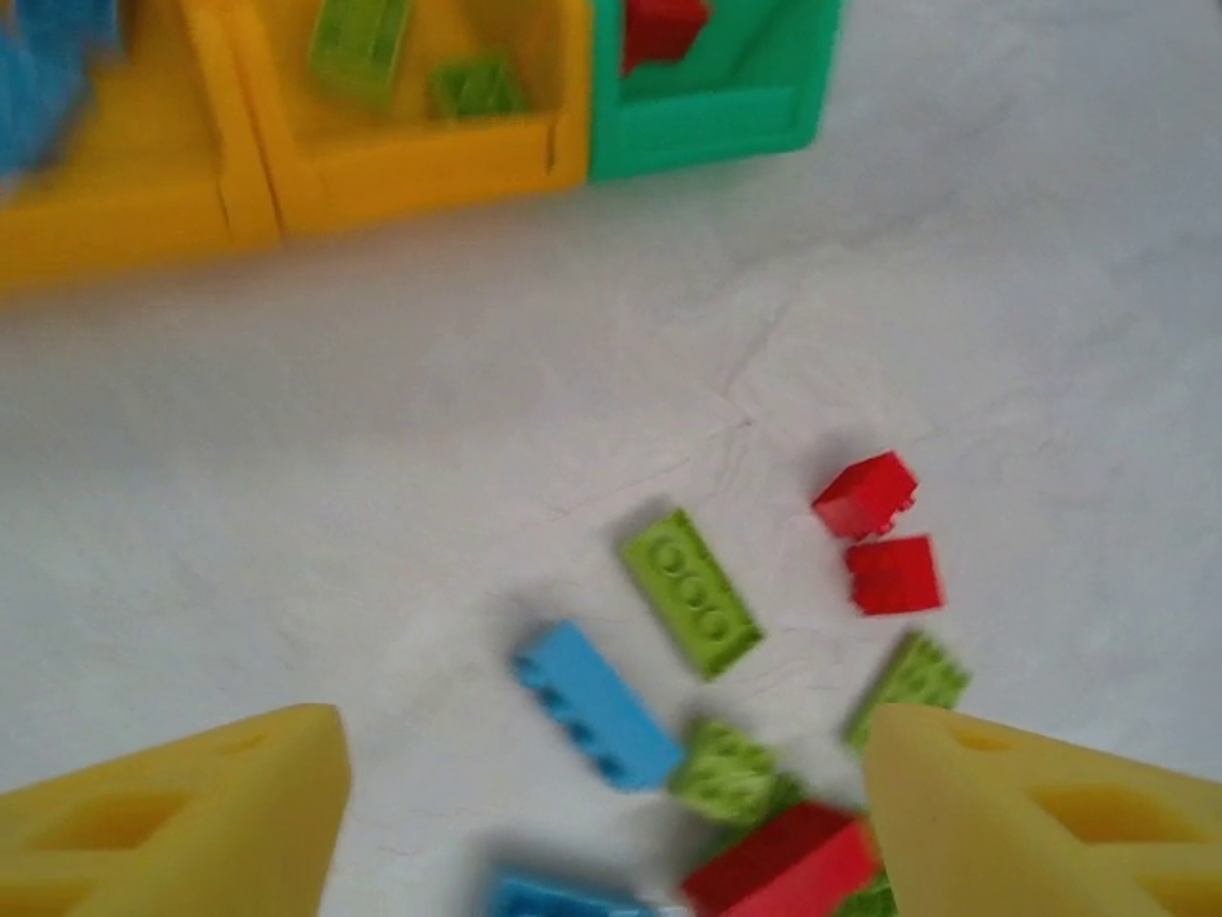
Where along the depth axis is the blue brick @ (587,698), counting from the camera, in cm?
roughly 25.6 centimeters
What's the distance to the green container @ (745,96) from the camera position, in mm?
roughly 322 millimeters
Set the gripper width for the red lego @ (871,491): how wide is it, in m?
roughly 0.042 meters
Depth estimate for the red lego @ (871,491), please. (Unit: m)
roughly 0.313 meters
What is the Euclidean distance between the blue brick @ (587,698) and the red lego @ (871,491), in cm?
roughly 14.8 centimeters
